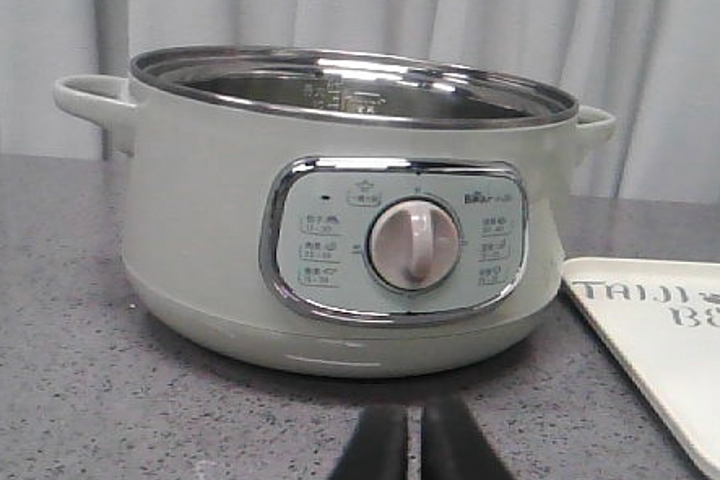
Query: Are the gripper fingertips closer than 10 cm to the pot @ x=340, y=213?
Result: nope
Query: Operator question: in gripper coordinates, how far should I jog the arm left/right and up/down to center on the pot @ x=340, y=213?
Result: 2.4 cm left / 3.7 cm down
